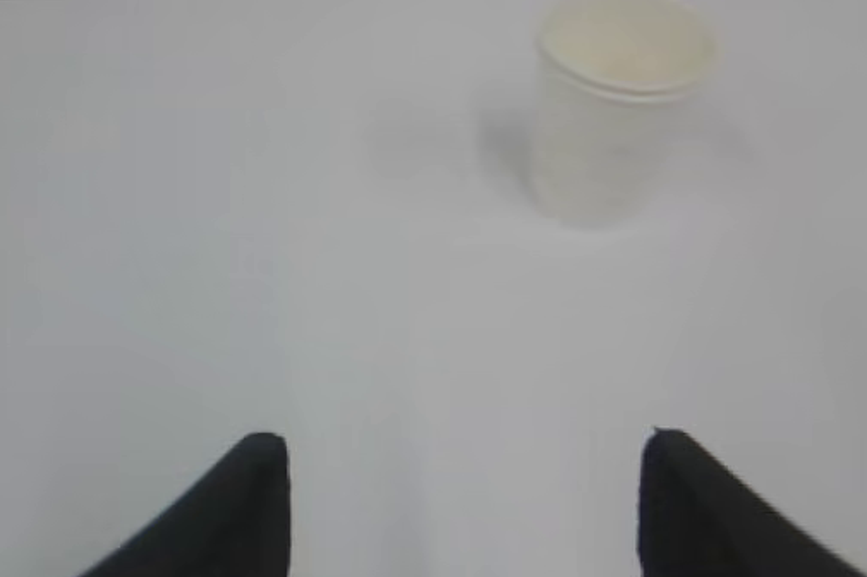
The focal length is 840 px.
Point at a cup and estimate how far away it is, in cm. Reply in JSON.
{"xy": [627, 52], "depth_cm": 36.8}
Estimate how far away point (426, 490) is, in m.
0.291
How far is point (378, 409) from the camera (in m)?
0.313
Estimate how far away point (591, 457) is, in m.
0.303
